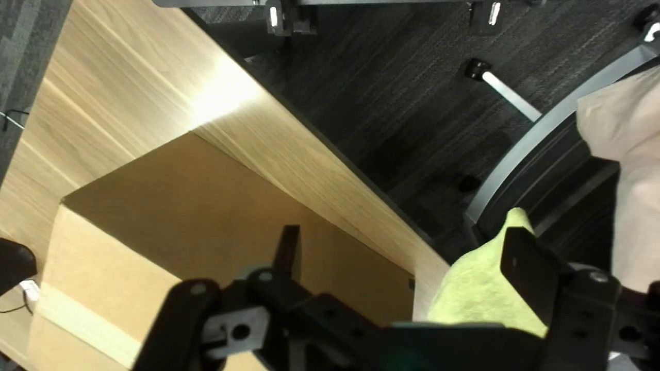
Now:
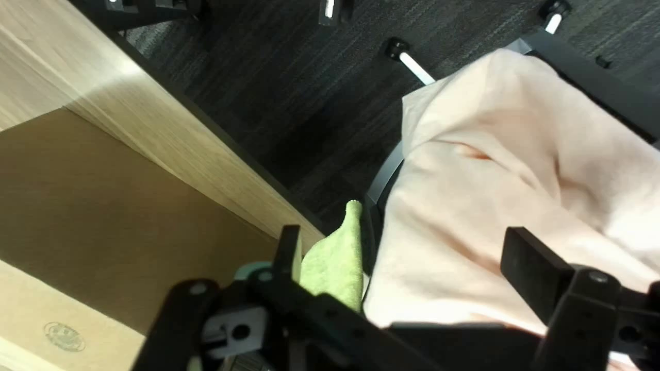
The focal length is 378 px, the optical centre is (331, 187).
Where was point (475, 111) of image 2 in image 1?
out of view
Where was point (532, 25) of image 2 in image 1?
[625, 37]
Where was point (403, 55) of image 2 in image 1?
[486, 74]
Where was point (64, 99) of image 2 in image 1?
[192, 125]
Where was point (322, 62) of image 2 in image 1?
[398, 86]
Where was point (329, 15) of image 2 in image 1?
[490, 23]
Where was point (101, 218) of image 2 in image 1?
[236, 233]
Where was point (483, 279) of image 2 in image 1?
out of view
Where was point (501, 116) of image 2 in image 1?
out of view
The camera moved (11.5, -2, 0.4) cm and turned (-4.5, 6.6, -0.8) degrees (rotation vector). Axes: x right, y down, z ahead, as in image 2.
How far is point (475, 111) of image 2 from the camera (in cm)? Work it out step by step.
Same point in image 1: out of view, so can't triangulate
Depth ≈ 24.7 cm
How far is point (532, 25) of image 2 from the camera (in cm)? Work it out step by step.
Same point in image 1: (625, 37)
Lens distortion: small
Without the rotation = (625, 37) rotated by (4.5, -6.6, 0.8) degrees = (571, 19)
Disparity in x = 571 - 532 = 39 px
Pixels from centre = 571 - 331 = 240 px
Depth = (focal length · move right - pixels from centre · move ahead) / disparity = (378 · 11.5 - 240 · 0.4) / 39 = (4347 - 96) / 39 = 4251 / 39 = 109.0 cm
